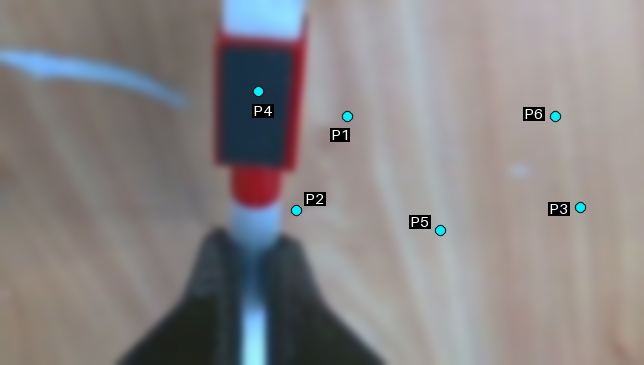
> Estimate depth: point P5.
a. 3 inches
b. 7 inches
b.
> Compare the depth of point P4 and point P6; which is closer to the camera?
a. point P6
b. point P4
b.
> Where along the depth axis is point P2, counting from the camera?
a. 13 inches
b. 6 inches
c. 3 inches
b.
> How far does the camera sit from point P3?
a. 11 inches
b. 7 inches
b.
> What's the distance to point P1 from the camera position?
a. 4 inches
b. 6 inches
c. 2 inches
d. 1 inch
b.
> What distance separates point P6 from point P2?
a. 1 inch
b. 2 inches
b.
